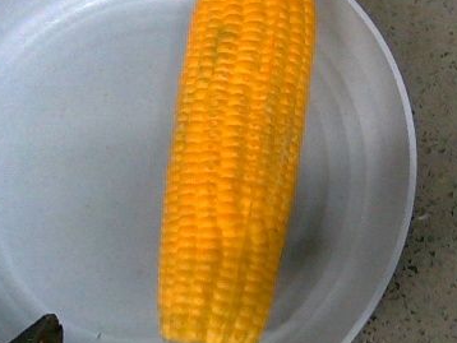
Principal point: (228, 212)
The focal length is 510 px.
Input: how far away is the corn from the gripper's fingertips in x, y and z? use millimeters and camera axes x right, y down, z forward, measuring from the fingertips.
Output: (-5, -44, 74)
